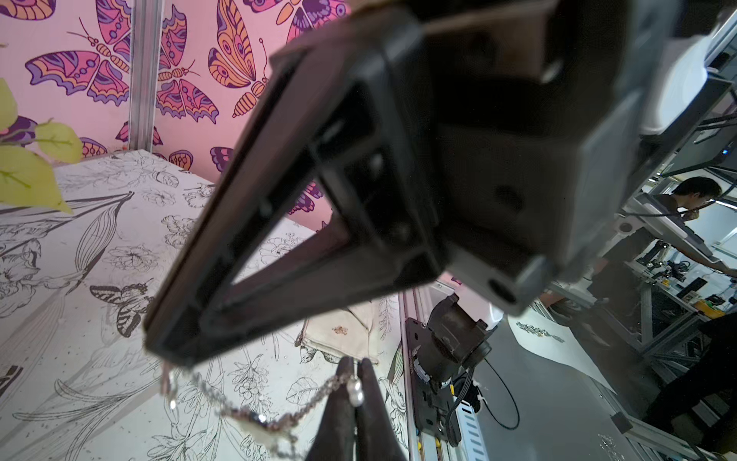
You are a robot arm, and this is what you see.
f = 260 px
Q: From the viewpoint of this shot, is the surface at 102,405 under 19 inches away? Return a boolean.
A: True
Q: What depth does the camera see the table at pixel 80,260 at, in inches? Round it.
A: 14 inches.
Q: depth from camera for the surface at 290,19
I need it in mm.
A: 533 millimetres.
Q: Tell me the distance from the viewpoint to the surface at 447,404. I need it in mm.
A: 411 millimetres.
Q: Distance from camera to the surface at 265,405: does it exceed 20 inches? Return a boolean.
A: False
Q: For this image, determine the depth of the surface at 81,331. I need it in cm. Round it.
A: 29 centimetres.
